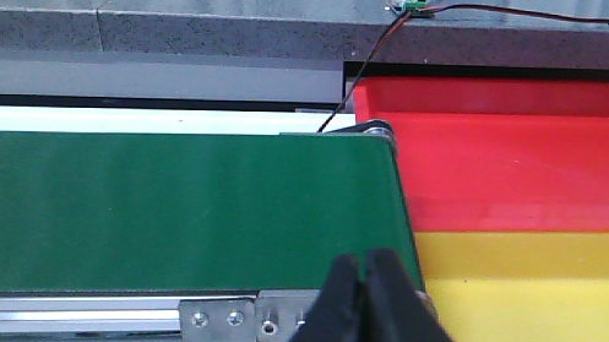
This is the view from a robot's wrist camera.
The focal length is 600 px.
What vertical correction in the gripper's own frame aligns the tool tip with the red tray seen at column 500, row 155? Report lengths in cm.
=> Move 13.1 cm down.
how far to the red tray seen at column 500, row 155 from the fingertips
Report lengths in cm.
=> 43.1 cm away.
